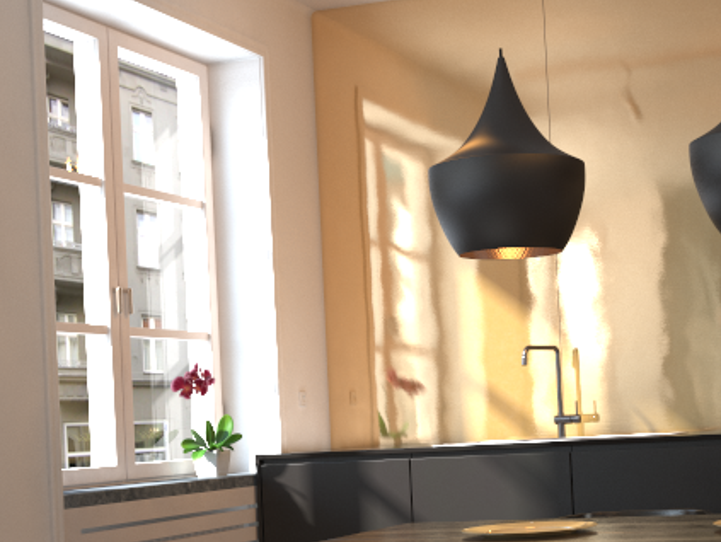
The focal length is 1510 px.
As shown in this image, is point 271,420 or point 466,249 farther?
point 271,420

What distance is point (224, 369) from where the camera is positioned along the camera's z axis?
20.5 feet

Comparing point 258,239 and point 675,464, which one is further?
point 258,239

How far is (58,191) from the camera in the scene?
5140 cm

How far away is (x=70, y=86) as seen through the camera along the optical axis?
5246 cm

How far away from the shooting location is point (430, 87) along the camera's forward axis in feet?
21.2

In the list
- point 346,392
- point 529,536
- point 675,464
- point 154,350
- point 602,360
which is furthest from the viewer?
point 154,350

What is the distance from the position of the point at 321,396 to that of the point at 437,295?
663 mm

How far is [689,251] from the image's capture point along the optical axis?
5938 millimetres

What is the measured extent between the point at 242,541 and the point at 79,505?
40.5 inches

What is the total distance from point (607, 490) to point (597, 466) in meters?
0.09

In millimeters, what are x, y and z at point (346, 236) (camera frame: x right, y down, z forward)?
(-53, -148, 6584)

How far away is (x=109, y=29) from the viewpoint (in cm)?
574

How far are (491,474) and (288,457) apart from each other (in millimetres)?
829

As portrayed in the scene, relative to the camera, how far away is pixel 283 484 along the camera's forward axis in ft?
19.2

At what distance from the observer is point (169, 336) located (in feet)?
19.5

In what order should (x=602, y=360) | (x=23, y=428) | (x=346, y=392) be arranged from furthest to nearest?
(x=346, y=392)
(x=602, y=360)
(x=23, y=428)

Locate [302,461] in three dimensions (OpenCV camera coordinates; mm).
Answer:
(-220, 731, 5833)

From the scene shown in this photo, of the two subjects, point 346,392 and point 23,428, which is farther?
point 346,392

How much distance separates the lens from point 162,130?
5489cm

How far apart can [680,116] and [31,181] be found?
2580mm

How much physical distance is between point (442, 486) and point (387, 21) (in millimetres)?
2127

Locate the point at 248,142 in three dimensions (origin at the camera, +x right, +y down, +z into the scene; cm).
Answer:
(-45, -52, 627)
